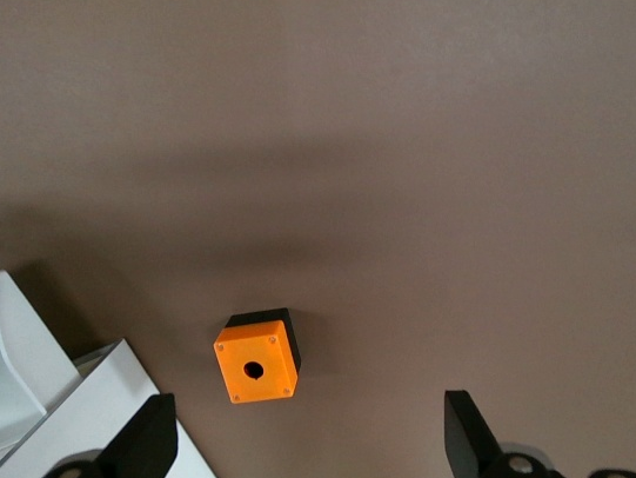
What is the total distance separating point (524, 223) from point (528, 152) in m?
0.074

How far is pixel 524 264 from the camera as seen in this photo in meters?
0.481

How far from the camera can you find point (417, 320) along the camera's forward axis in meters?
0.517

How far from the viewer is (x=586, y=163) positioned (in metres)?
0.440

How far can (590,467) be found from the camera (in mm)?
551

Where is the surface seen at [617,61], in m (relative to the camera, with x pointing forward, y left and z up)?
(0.409, -0.282, 0.167)

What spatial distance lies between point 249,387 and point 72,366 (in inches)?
7.67

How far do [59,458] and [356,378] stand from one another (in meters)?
0.310

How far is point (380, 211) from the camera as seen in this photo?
0.483 metres

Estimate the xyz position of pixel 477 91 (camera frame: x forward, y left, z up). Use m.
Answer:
(0.433, -0.156, 0.144)

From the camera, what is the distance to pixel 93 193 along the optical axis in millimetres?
518

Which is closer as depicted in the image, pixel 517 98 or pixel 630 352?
pixel 517 98

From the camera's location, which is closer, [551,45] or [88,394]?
[551,45]

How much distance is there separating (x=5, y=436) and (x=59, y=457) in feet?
0.313

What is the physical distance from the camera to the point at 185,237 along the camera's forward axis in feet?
1.710

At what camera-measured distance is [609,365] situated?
50.5 centimetres

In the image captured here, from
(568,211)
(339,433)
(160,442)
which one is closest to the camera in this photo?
(160,442)

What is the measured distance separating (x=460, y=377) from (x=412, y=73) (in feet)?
1.143

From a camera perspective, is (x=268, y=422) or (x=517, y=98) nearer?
(x=517, y=98)

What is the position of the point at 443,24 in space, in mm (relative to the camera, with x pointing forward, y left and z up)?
(419, -119, 202)

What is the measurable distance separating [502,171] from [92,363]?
1.684 feet

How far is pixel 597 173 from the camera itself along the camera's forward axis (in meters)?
0.442

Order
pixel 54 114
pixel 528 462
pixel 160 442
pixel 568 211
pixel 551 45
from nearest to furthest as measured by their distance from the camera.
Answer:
pixel 528 462
pixel 160 442
pixel 551 45
pixel 568 211
pixel 54 114
